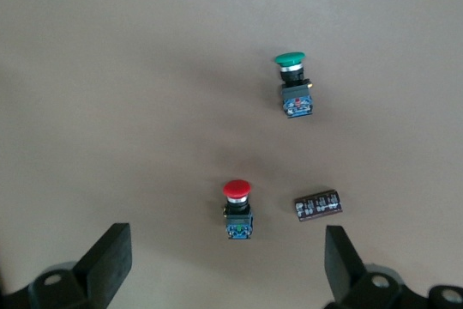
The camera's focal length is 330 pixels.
Say right or left: where is the green-capped button at (290, 59) relative to the gripper jaws in the photo?
=> Right.
How do I get the red button at (237, 189) to the location of the green-capped button at (290, 59)? Answer in camera directions: left/right, up/down, forward/back.
=> Right: 6.7 centimetres, then up: 16.9 centimetres, then back: 5.1 centimetres.
